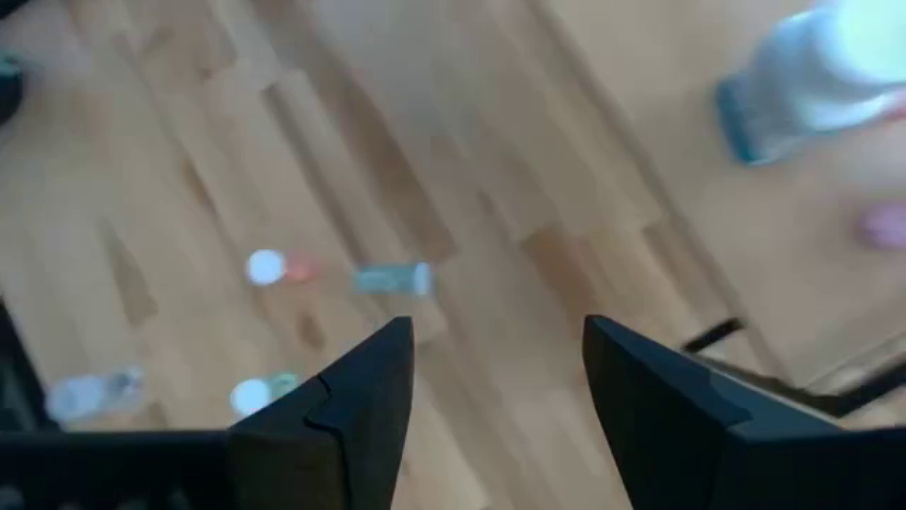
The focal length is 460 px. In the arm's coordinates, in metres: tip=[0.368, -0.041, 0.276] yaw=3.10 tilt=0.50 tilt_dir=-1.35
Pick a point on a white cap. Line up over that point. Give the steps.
White cap: at (265, 268)
Spot straight below the gripper: (523, 318)
Error right in the picture ≈ -0.194 m
Error up in the picture ≈ 0.038 m
Picture right, in the arm's axes = (cos(yaw), sin(yaw)) = (cos(3.10), sin(3.10)) = (-0.999, 0.042)
Picture up, in the arm's axes = (-sin(yaw), cos(yaw)) = (-0.042, -0.999)
Move = error right × picture right + error up × picture up = -0.194 × (-0.999, 0.042) + 0.038 × (-0.042, -0.999) = (0.192, -0.046) m
Target = tip + move = (0.368, -0.041) + (0.192, -0.046) = (0.560, -0.087) m
Distance to move = √(0.192² + (-0.046)²) = 0.197 m
Lined up already (within 0.02 m)? 0.197 ≥ 0.02, so no
